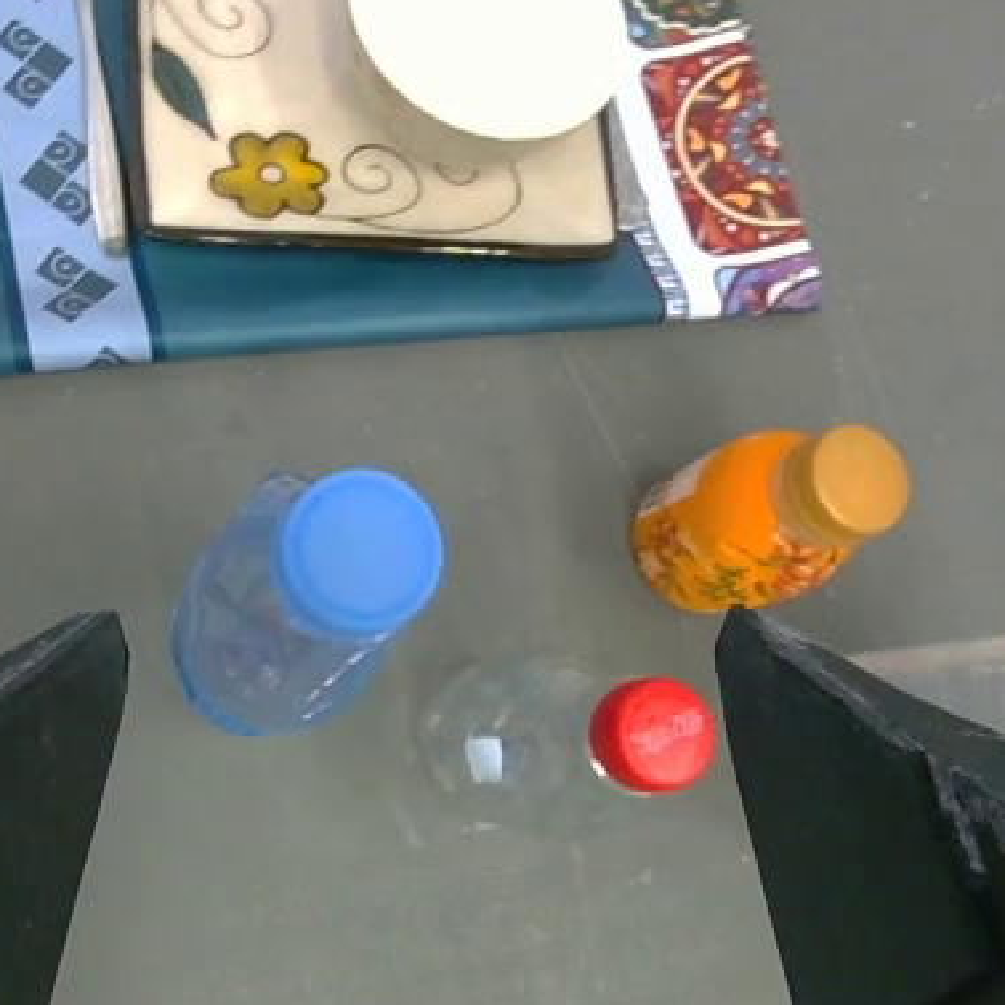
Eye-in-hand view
**Question:** If you packed items into a bag while scanning the picture left to right, would the blue cap located at (x=357, y=567) go in after the orange juice bottle located at (x=759, y=522)?
[A] no
[B] yes
**Answer:** A

**Question:** Suppose a drawer is sized exactly for the orange juice bottle located at (x=759, y=522). Could the blue cap located at (x=357, y=567) go in it?
[A] no
[B] yes
**Answer:** B

**Question:** If the arm's fingers were set just wide enough for the blue cap located at (x=357, y=567), would they be too wide for the orange juice bottle located at (x=759, y=522)?
[A] no
[B] yes
**Answer:** A

**Question:** Which side of the orange juice bottle located at (x=759, y=522), left or right as the camera sees it, would you poke so that it slides closer to the white cap located at (x=482, y=9)?
[A] right
[B] left
**Answer:** A

**Question:** A curtain is lowered over the photo from its top edge. Which of the blue cap located at (x=357, y=567) or the white cap located at (x=482, y=9) gets covered first?
[A] the white cap
[B] the blue cap
**Answer:** A

